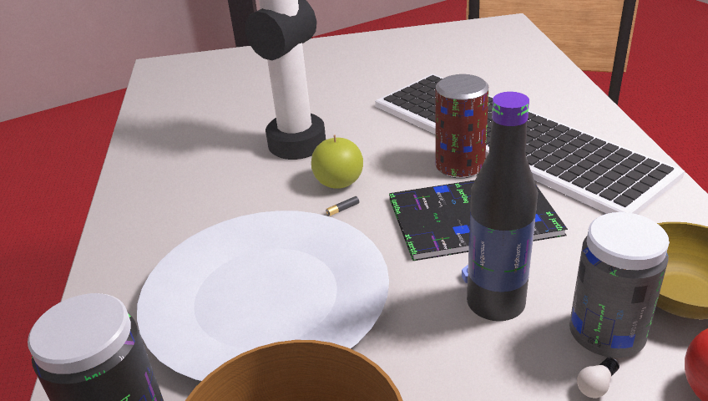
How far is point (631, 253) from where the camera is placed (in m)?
0.556

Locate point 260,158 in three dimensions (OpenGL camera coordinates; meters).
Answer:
(-0.134, 0.060, -0.960)

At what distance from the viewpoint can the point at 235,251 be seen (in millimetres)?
780

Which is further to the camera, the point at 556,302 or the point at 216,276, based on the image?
the point at 216,276

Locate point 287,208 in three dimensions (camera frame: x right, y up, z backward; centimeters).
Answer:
(-8.5, -1.0, -85.5)

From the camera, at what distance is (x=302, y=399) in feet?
1.894

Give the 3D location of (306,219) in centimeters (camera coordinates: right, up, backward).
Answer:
(-5.7, -2.3, -80.7)

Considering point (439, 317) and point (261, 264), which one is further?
point (261, 264)

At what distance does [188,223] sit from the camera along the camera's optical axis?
843mm

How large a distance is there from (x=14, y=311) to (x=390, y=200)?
1.646 meters

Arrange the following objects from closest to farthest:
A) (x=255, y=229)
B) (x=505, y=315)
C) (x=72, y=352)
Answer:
(x=72, y=352) → (x=505, y=315) → (x=255, y=229)

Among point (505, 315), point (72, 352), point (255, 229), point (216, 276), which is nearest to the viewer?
point (72, 352)

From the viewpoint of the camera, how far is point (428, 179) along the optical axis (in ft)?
2.910

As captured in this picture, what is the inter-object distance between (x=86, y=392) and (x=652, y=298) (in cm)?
46.8

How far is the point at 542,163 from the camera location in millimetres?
869

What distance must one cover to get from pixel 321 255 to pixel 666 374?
0.370 metres

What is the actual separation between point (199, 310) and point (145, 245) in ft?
0.495

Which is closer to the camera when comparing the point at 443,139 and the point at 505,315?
the point at 505,315

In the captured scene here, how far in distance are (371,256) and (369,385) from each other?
22.6cm

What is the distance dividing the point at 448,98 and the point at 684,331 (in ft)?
1.197

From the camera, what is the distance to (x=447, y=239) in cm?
76.6

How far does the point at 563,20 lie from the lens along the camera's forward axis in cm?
172.2

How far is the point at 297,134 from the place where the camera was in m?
0.938
